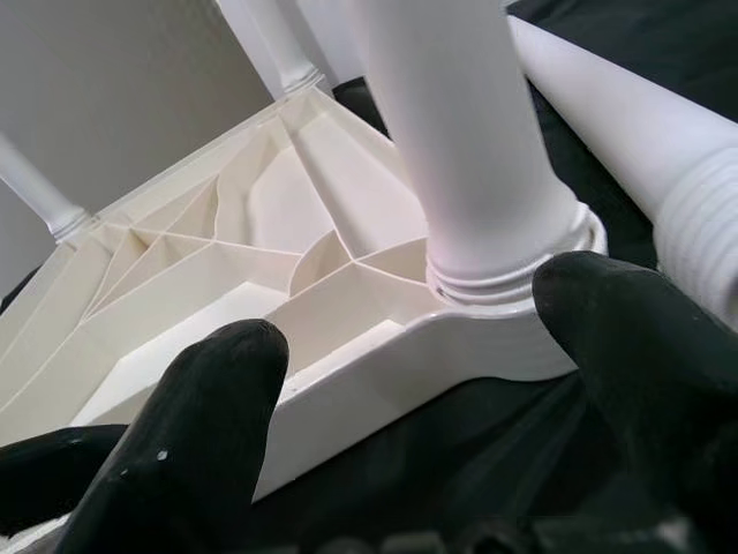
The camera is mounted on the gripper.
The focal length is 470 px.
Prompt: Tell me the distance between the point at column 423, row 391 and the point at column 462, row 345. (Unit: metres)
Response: 0.024 metres.

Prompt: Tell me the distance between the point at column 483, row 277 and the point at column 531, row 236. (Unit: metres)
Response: 0.017 metres.

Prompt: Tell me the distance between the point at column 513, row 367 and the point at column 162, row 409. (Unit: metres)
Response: 0.120 metres.

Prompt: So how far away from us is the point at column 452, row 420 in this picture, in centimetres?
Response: 16.2 centimetres.

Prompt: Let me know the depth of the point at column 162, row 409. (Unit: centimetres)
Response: 6.7 centimetres.

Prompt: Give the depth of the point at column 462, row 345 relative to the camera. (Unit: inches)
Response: 6.1 inches.

